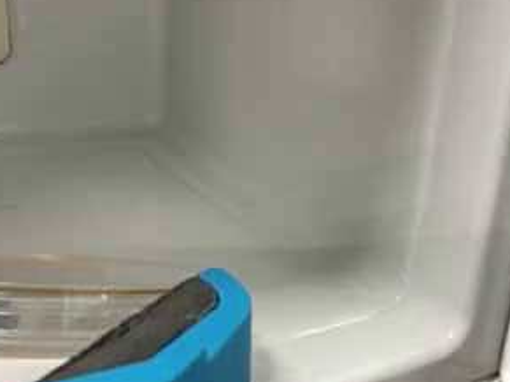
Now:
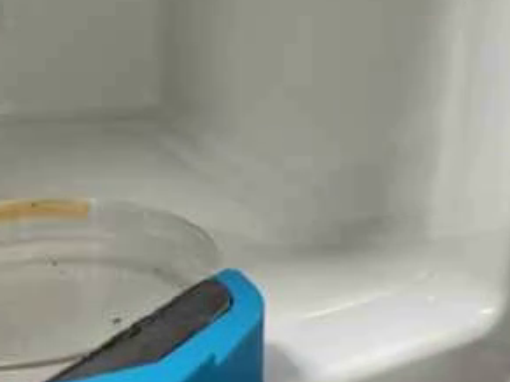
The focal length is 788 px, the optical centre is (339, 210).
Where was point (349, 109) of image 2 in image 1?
[337, 148]
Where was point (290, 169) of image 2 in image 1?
[281, 195]
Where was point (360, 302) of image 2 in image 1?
[342, 322]
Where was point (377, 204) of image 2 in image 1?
[359, 233]
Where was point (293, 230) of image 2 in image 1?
[284, 252]
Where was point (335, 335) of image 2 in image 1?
[321, 353]
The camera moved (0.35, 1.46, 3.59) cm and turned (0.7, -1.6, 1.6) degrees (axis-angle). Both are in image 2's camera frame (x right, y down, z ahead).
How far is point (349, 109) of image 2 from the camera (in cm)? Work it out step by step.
In image 1: (337, 148)
Lens distortion: small
Without the rotation = (337, 148) rotated by (-0.7, 1.6, -1.6) degrees = (357, 157)
Parallax in y = 157 - 109 = 48 px
Pixels from centre = 157 - 210 = -53 px
Depth = (focal length * move down - pixels from centre * move ahead) / parallax = (788 * 1.46 - (-53) * 3.59) / 48 = (1150.48 - (-190.27)) / 48 = 1340.75 / 48 = 27.9 cm
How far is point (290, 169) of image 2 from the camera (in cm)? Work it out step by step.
In image 1: (281, 195)
Lens distortion: small
Without the rotation = (281, 195) rotated by (-0.7, 1.6, -1.6) degrees = (303, 206)
Parallax in y = 206 - 169 = 37 px
Pixels from centre = 206 - 210 = -4 px
Depth = (focal length * move down - pixels from centre * move ahead) / parallax = (788 * 1.46 - (-4) * 3.59) / 37 = (1150.48 - (-14.36)) / 37 = 1164.84 / 37 = 31.5 cm
